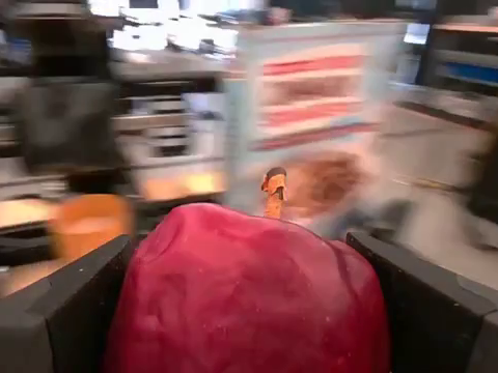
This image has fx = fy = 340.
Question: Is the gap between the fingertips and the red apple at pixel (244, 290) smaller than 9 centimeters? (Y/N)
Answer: Y

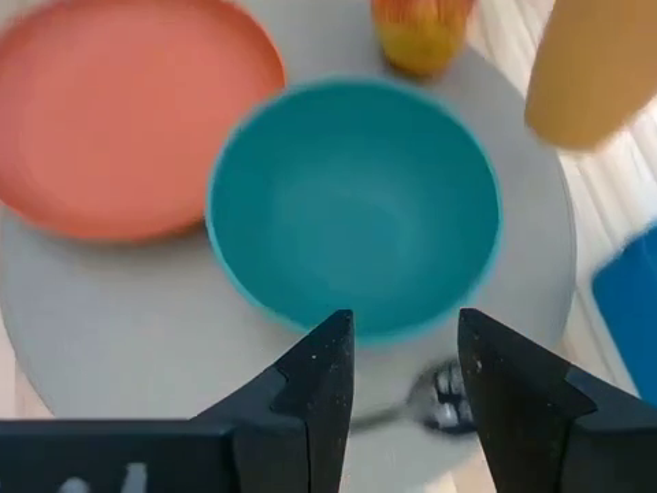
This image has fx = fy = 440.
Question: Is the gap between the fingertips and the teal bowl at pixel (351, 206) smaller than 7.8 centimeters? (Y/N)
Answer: N

